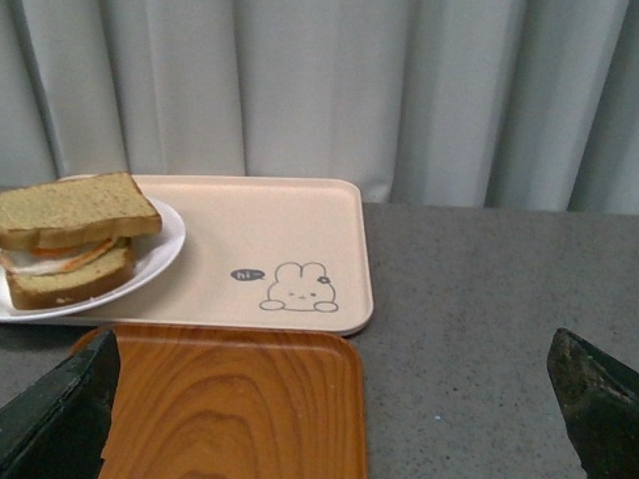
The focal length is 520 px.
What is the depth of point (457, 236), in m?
0.564
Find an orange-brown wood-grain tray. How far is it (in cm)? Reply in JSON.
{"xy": [237, 433], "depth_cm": 34.7}
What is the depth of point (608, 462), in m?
0.083
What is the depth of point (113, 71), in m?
0.598
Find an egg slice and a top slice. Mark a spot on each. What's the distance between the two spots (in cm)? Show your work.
Egg slice: at (37, 261), depth ≈ 43.6 cm
Top slice: at (68, 212), depth ≈ 44.4 cm
Difference across the image ≈ 4.7 cm
Depth difference = 44.4 − 43.6 = 0.8 cm
Total distance = √(difference across the image² + depth difference²) = √(4.7² + 0.8²) = 4.8 cm
